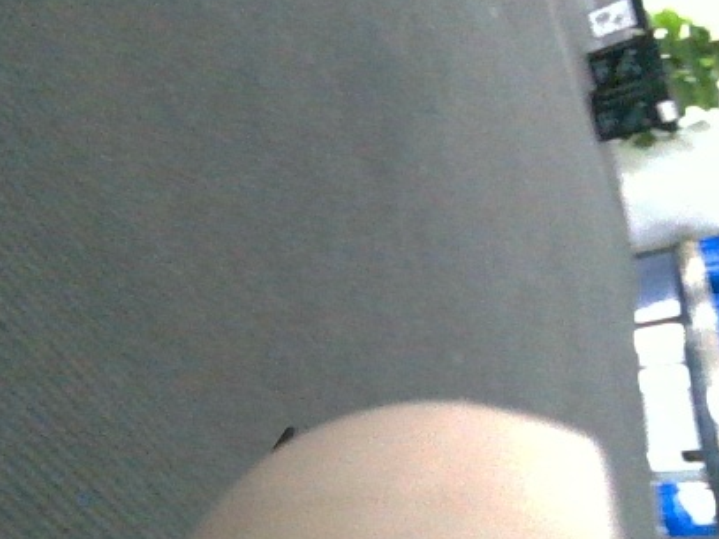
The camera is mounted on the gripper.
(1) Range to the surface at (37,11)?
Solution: 14.4 cm
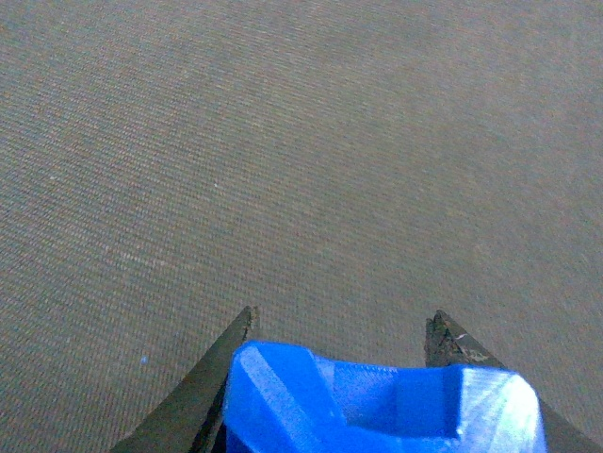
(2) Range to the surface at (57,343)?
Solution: 12.7 cm
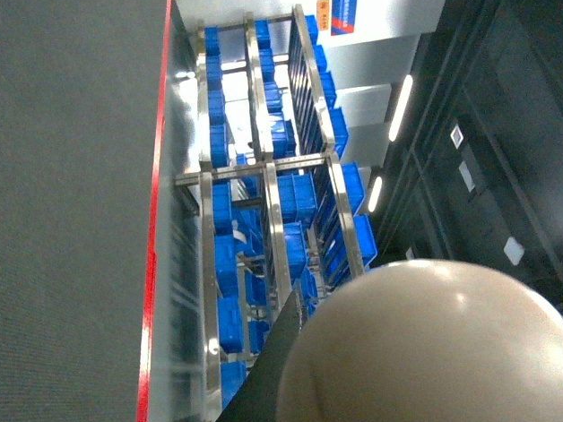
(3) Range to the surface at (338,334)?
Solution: 8.0 cm
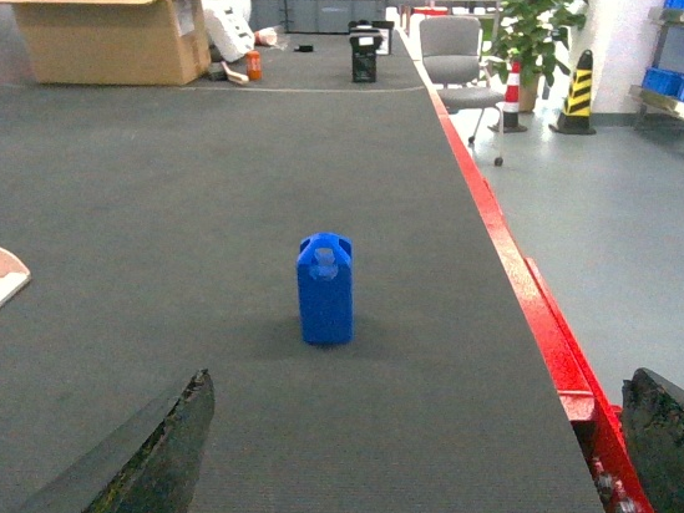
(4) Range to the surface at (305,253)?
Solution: 41.1 cm
